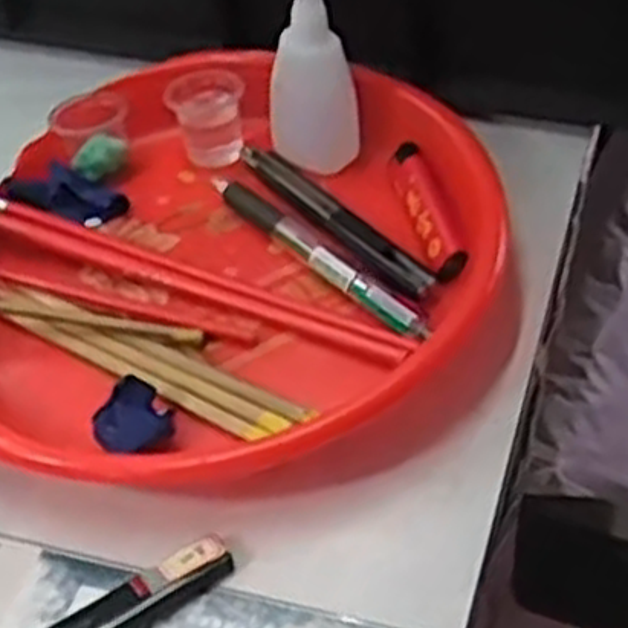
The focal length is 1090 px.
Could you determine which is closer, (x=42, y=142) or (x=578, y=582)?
(x=42, y=142)

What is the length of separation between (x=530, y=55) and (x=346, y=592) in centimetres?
27.4

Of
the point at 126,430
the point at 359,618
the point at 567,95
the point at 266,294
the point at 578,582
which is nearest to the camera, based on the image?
the point at 359,618

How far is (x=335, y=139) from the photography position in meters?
0.522

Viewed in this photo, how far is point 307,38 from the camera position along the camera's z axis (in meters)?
0.498

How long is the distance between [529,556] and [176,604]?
0.877ft

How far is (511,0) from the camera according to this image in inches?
19.29

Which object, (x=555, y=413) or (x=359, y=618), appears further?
(x=555, y=413)

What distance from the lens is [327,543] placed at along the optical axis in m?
0.392

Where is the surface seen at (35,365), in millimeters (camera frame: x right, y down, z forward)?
(-116, 22, 463)

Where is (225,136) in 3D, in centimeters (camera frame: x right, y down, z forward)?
(-4.4, -8.8, 54.9)

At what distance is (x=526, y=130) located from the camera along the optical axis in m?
0.538

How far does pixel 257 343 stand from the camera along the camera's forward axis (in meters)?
0.458

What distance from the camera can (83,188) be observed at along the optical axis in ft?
1.716

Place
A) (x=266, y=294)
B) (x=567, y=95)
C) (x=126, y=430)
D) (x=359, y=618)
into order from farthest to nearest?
(x=567, y=95) > (x=266, y=294) > (x=126, y=430) > (x=359, y=618)

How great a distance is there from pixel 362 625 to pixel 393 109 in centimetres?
25.8

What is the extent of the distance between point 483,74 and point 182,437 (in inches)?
9.56

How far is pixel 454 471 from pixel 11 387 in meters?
0.186

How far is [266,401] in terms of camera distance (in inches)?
16.93

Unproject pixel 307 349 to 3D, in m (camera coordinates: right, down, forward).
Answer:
(-0.002, 0.015, 0.453)

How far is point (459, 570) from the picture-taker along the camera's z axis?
0.380m

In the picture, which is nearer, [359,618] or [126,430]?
[359,618]

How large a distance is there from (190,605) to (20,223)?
210mm
